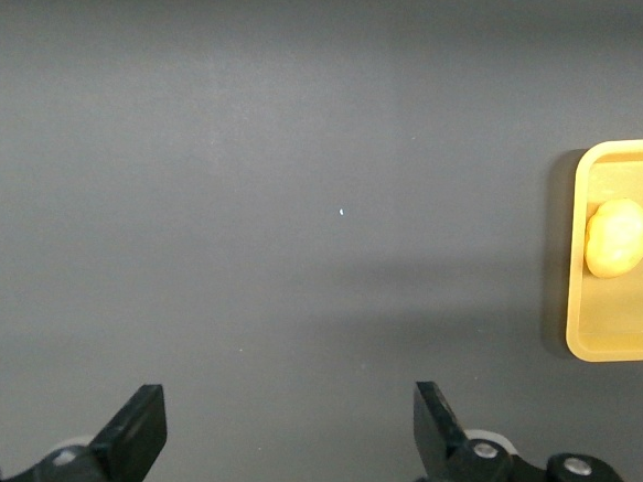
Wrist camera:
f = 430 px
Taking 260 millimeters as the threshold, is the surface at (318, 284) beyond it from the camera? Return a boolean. True
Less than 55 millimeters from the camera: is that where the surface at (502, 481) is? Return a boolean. False
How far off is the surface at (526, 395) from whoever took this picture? 551 millimeters
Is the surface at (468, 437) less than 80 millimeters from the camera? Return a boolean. False
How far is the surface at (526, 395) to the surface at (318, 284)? 309 millimeters
